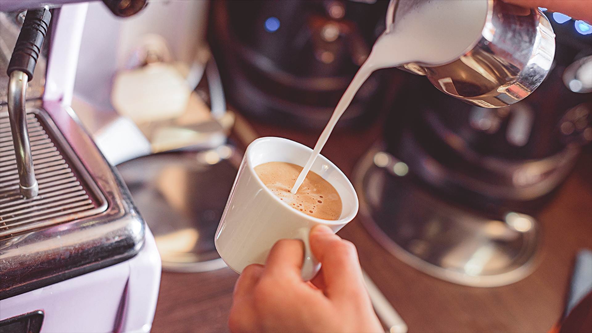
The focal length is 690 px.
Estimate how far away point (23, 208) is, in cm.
48.1
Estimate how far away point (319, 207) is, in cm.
50.5
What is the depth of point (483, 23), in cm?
44.5
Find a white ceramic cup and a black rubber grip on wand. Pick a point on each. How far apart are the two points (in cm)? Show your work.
White ceramic cup: pixel (270, 211), depth ≈ 46.0 cm
Black rubber grip on wand: pixel (29, 42), depth ≈ 46.0 cm
Gap in the image plane ≈ 19.8 cm
Depth gap = 46.0 − 46.0 = 0.0 cm
Total distance = √(gap in the image plane² + depth gap²) = √(19.8² + 0.0²) = 19.8 cm
